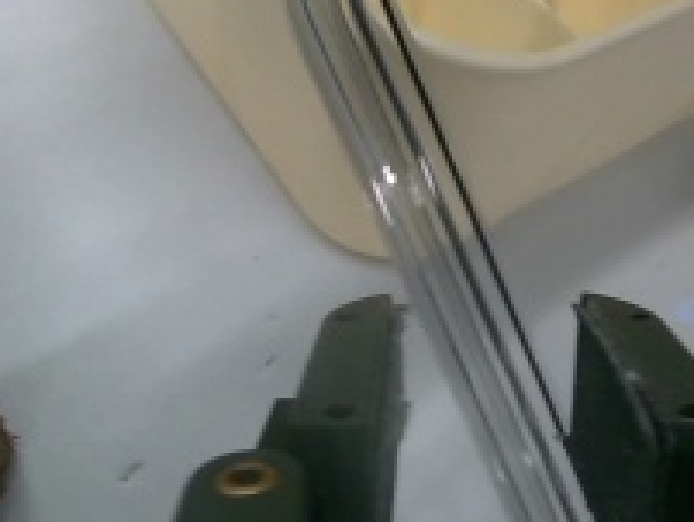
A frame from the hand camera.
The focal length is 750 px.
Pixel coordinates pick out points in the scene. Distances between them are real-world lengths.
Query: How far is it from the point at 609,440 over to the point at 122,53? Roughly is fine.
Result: 6 inches
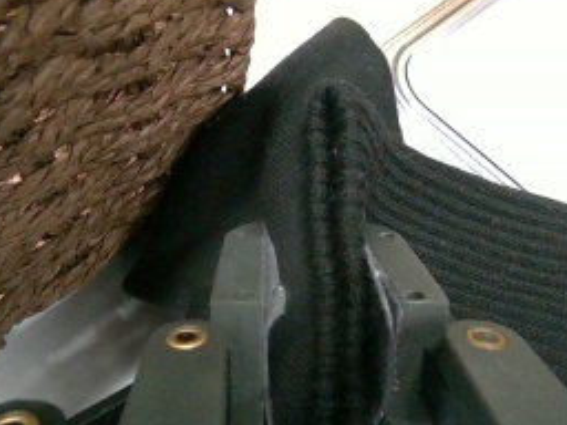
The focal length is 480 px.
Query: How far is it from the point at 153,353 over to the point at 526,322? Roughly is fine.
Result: 4 inches
